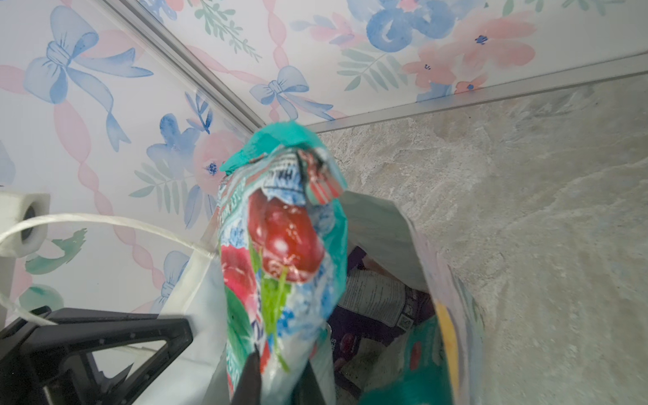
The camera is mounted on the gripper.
How far is pixel (11, 17) from me, looking through this camera? -> 0.335 meters
For this image, is pixel (182, 111) less than 0.2 meters away from the camera? -> no
In three-dimensional space, how far apart are pixel (182, 299) and pixel (145, 98)? -> 0.462 meters
Pixel (182, 299) — depth? -> 0.164 meters
